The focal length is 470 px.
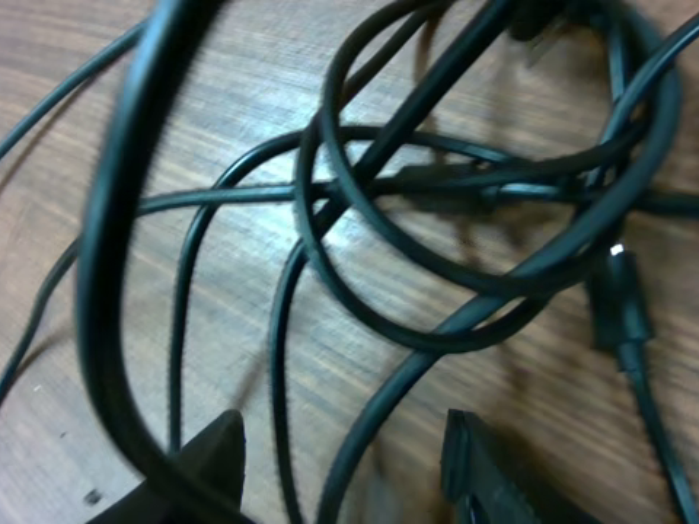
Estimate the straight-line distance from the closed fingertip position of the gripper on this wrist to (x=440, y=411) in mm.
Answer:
21

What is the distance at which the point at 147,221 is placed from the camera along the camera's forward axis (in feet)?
0.492

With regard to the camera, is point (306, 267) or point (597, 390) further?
point (306, 267)

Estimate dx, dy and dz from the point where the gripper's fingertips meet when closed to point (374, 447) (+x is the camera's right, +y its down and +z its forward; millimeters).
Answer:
(5, 7, 12)

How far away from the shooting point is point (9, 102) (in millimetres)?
197

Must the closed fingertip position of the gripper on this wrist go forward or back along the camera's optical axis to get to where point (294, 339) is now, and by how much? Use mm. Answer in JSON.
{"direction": "forward", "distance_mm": 25}

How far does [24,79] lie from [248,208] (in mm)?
138

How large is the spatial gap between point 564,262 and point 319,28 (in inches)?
3.90

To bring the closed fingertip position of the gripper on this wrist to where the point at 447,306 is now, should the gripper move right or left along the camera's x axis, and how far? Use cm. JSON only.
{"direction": "right", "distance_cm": 2.2}

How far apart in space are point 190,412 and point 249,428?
0.068 ft

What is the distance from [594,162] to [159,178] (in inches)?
4.93

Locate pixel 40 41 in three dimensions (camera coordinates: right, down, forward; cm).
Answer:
(-12.9, -9.2, 19.5)

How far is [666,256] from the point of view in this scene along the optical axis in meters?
0.089

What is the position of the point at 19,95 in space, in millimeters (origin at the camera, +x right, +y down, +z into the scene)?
(-137, -69, 195)

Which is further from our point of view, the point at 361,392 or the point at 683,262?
the point at 361,392

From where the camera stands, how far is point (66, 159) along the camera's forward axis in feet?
0.571

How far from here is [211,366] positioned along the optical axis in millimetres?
130

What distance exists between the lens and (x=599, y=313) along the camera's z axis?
0.089 m

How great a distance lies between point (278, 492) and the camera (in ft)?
0.378

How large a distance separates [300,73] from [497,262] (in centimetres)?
7.8

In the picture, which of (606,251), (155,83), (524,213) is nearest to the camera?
(155,83)

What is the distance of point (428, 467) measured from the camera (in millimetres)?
101

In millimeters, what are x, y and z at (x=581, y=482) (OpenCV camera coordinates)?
(44, 42, 89)

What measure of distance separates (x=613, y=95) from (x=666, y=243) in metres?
0.031

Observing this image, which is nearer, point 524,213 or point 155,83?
point 155,83

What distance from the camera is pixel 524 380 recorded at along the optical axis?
0.315 ft

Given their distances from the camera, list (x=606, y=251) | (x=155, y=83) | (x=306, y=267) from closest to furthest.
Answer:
(x=155, y=83) → (x=606, y=251) → (x=306, y=267)
